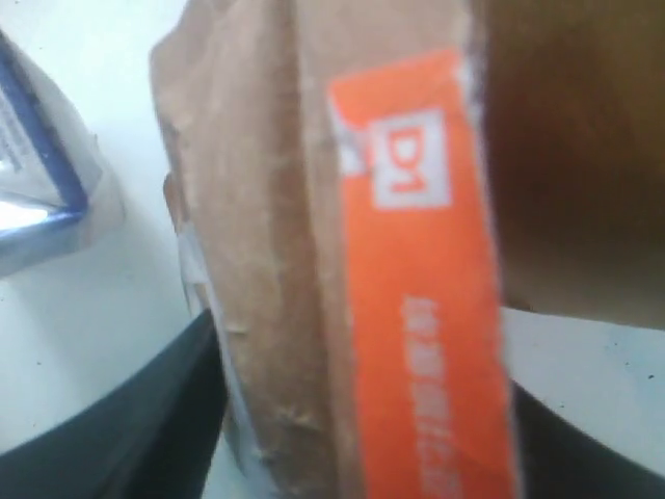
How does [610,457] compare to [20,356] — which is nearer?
[610,457]

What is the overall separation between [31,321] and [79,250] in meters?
0.03

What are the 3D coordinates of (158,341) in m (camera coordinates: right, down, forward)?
(-0.067, 0.044, 0.199)

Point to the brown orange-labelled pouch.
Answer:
(416, 313)

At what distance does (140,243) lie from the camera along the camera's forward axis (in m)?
0.20

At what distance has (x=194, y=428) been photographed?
0.09 meters

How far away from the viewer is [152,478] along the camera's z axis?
0.233 ft

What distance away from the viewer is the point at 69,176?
101mm

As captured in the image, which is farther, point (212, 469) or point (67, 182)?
point (212, 469)

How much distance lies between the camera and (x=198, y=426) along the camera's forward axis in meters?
0.10

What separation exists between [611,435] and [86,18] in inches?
11.38

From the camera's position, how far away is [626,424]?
23.9 cm

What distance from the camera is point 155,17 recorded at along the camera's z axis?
0.694 ft

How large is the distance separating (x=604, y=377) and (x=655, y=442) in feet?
0.13

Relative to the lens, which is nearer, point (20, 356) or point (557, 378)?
point (20, 356)

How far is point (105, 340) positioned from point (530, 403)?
0.16 metres

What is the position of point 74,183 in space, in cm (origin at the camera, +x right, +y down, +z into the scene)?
(-5.0, -0.9, 10.1)

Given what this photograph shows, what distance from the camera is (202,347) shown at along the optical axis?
3.90 inches
